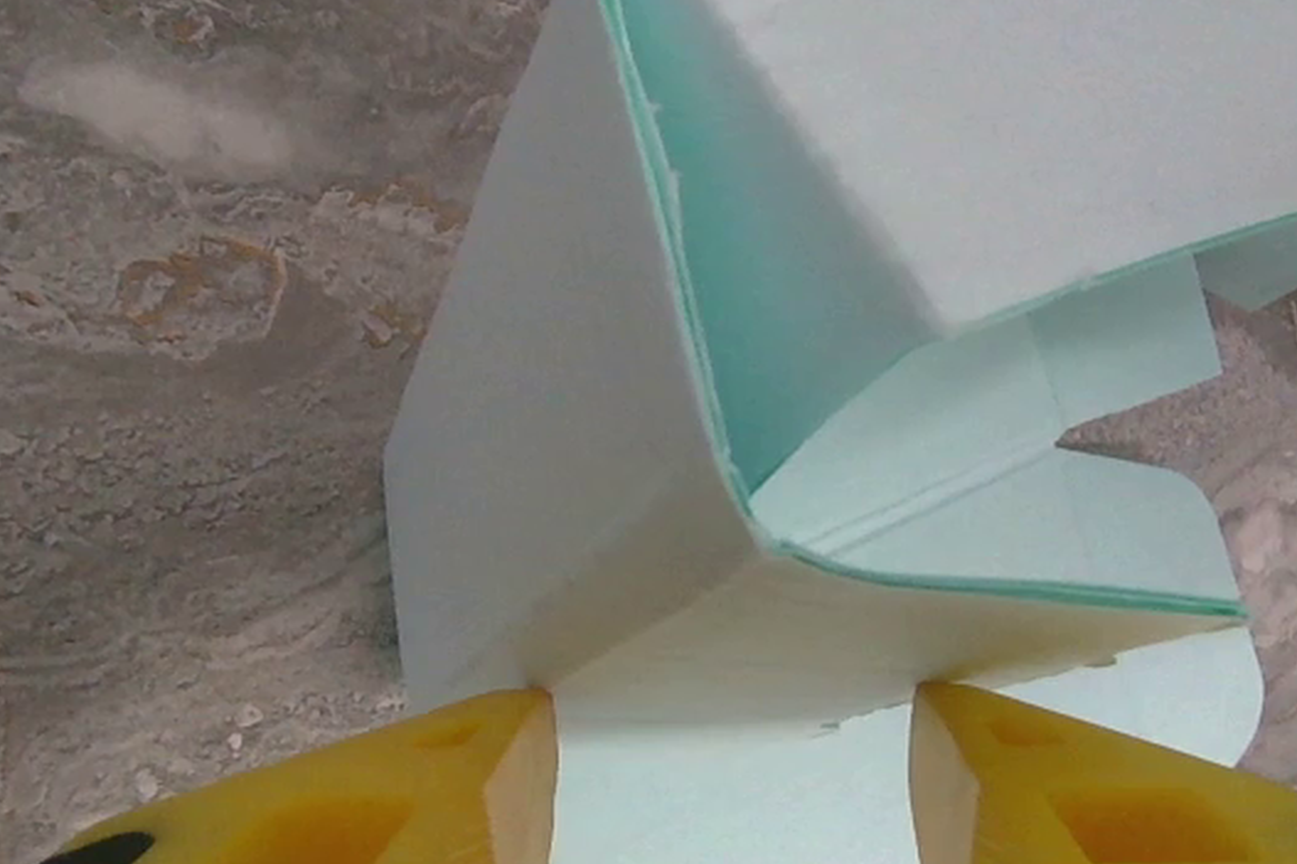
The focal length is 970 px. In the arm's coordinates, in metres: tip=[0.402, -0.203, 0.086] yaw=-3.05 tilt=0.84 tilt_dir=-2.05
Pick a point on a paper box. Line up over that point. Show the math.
Paper box: at (901, 158)
Spot straight below the gripper: (690, 734)
Error right in the picture ≈ -0.012 m (measured in the arm's xy plane; from this camera angle, the point appears right of the landing spot)
Error up in the picture ≈ 0.041 m
Picture right, in the arm's axes = (cos(yaw), sin(yaw)) = (cos(-3.05), sin(-3.05)) = (-0.996, -0.091)
Picture up, in the arm's axes = (-sin(yaw), cos(yaw)) = (0.091, -0.996)
Move = error right × picture right + error up × picture up = -0.012 × (-0.996, -0.091) + 0.041 × (0.091, -0.996) = (0.016, -0.040) m
New position = tip + move = (0.402, -0.203) + (0.016, -0.040) = (0.418, -0.243) m
Length of the move = √(0.016² + (-0.040)²) = 0.043 m
Lined up already (within 0.02 m)? 0.043 ≥ 0.02, so no
